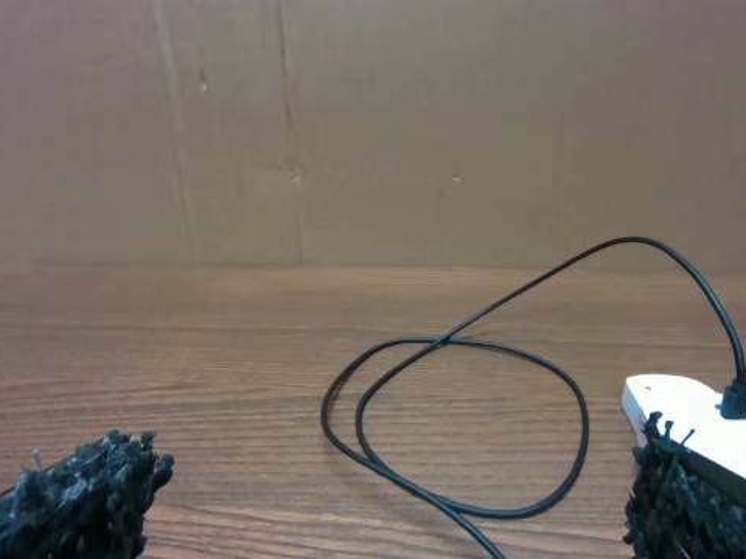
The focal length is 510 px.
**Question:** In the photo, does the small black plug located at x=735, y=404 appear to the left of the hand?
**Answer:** No.

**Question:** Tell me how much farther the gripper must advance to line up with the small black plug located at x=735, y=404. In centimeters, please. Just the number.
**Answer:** 16.0

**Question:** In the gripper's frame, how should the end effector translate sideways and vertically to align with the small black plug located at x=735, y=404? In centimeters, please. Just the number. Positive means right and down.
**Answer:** 19.3, 11.4

